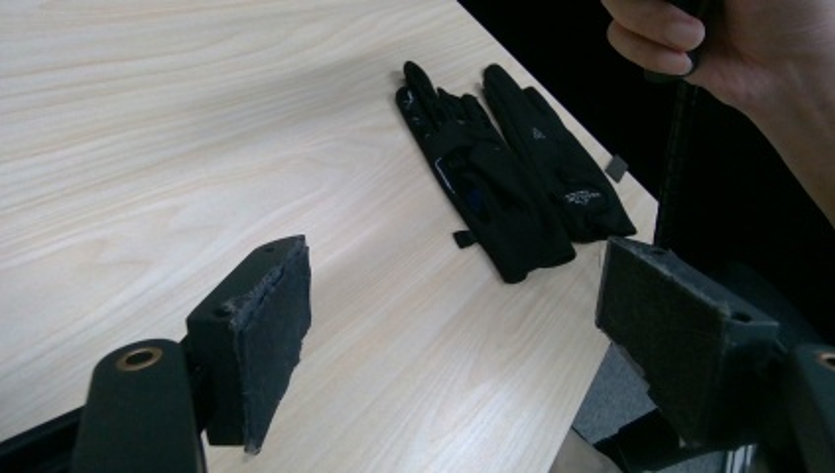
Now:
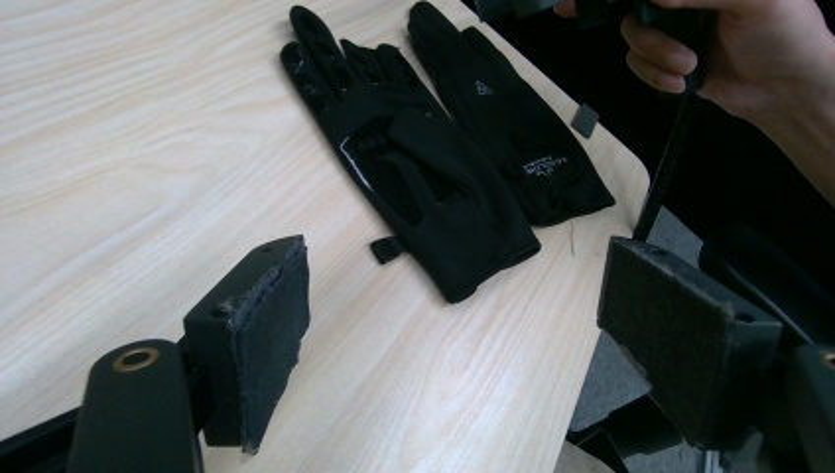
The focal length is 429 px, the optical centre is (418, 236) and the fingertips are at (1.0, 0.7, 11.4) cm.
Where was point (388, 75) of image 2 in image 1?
[470, 117]
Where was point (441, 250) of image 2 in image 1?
[504, 244]
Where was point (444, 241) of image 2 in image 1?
[505, 238]
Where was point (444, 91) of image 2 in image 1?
[508, 133]
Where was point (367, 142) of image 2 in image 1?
[454, 163]
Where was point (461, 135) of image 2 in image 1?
[520, 166]
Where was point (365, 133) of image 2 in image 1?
[452, 156]
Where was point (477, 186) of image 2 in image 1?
[530, 203]
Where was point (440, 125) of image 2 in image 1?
[504, 156]
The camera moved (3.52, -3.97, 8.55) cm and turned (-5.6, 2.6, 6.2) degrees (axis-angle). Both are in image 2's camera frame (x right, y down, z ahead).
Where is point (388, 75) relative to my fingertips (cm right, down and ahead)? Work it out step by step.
Match in image 1: (470, 117)
Lens distortion: small
Without the rotation = (470, 117) rotated by (5.6, -2.6, -6.2) degrees = (436, 67)
Shift in x = 436 - 388 = 48 px
Pixels from centre = 436 - 418 = 18 px
Depth = (focal length × move right - pixels from centre × move ahead) / shift = (429 × 3.52 - 18 × 8.55) / 48 = (1510.08 - 153.9) / 48 = 1356.18 / 48 = 28.3 cm
Right of the camera = (x - centre x) × depth / focal length = (388 - 418) × 28.3 / 429 = -2.0 cm
Down from the camera = (y - centre y) × depth / focal length = (75 - 236) × 28.3 / 429 = -10.6 cm
From the fingertips = (right, down, depth) - fingertips = (-2.0, -10.6, 28.3) - (1.0, 0.7, 11.4) = (-3.0, -11.3, 16.9) cm
Between the fingers? no
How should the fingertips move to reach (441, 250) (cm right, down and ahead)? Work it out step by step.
Match in image 1: (504, 244)
Lens distortion: small
Without the rotation = (504, 244) rotated by (5.6, -2.6, -6.2) degrees = (482, 194)
Shift in y = 194 - 250 = -56 px
Pixels from centre = 194 - 236 = -42 px
Depth = (focal length × move down - pixels from centre × move ahead) / shift = (429 × (-3.97) - (-42) × 8.55) / (-56) = (-1703.13 - (-359.1)) / (-56) = -1344.03 / (-56) = 24.0 cm
Right of the camera = (x - centre x) × depth / focal length = (441 - 418) × 24.0 / 429 = 1.3 cm
Down from the camera = (y - centre y) × depth / focal length = (250 - 236) × 24.0 / 429 = 0.8 cm
From the fingertips = (right, down, depth) - fingertips = (1.3, 0.8, 24.0) - (1.0, 0.7, 11.4) = (0.3, 0.1, 12.6) cm
Between the fingers? no
